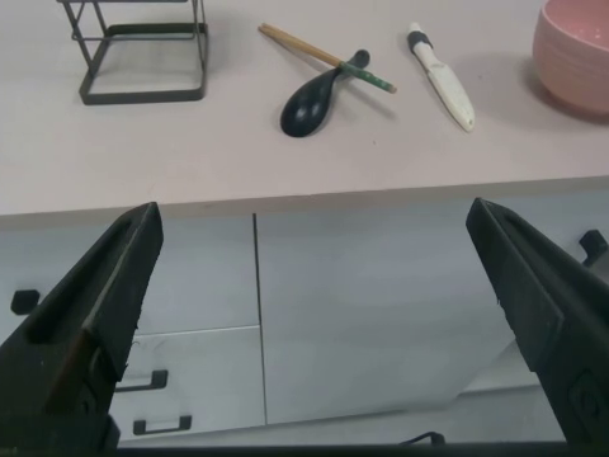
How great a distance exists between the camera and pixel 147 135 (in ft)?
1.163

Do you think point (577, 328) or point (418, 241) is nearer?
point (577, 328)

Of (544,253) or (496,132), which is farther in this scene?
(496,132)

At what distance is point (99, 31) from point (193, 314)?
34.6cm

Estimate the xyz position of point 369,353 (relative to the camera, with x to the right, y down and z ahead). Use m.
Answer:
(0.098, 0.190, 0.630)

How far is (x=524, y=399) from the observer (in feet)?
3.256

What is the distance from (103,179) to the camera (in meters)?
0.317

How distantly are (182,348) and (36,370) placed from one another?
484 millimetres

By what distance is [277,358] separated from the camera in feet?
1.949

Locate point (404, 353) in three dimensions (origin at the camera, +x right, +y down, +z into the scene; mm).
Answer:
(155, 196, 652)

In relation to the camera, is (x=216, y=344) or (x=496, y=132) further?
(x=216, y=344)

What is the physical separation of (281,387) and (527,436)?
0.643 m

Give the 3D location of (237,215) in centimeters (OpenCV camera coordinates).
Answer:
(-5.2, -1.0, 31.8)

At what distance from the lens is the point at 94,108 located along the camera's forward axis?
0.377m

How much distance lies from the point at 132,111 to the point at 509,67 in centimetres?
41.1

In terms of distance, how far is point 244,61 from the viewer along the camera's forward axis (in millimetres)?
448

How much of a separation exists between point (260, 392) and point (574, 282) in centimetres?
68.2

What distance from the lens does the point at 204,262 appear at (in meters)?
0.381

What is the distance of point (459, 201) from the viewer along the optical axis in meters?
0.366

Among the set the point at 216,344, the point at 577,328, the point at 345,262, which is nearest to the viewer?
the point at 577,328

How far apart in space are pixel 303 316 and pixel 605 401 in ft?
1.433

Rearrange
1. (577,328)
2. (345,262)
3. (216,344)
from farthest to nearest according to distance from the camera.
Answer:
(216,344)
(345,262)
(577,328)

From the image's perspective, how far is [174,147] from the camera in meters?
0.346
